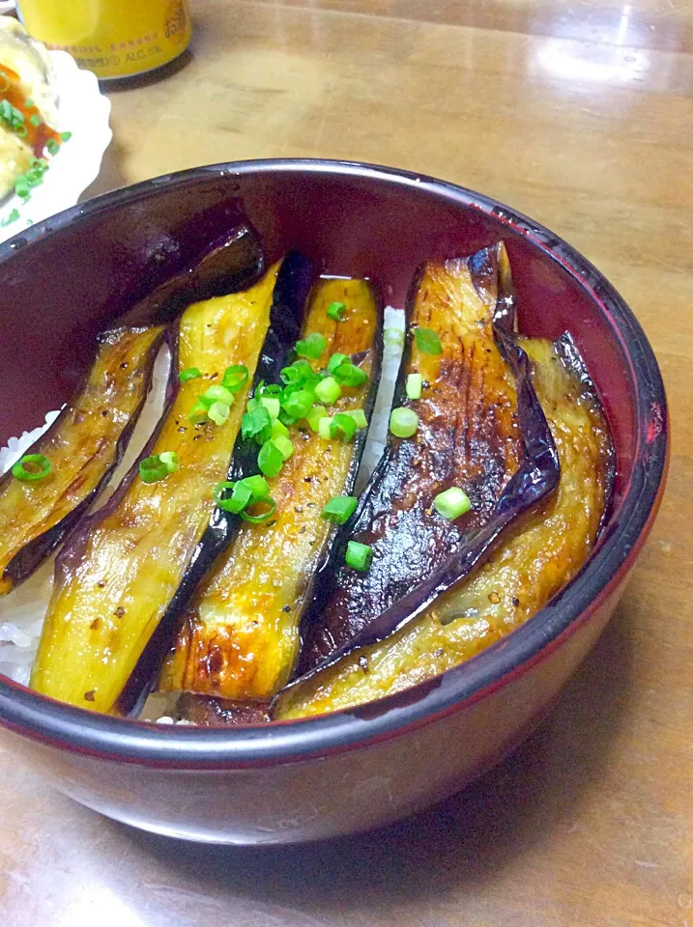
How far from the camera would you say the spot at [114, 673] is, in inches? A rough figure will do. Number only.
8

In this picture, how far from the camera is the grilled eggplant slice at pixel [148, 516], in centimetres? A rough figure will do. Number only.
23

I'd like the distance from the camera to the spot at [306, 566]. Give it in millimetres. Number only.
217

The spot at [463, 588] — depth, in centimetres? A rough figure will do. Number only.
20

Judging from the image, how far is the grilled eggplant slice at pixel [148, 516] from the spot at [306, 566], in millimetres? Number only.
35

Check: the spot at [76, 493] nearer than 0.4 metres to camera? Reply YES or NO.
YES

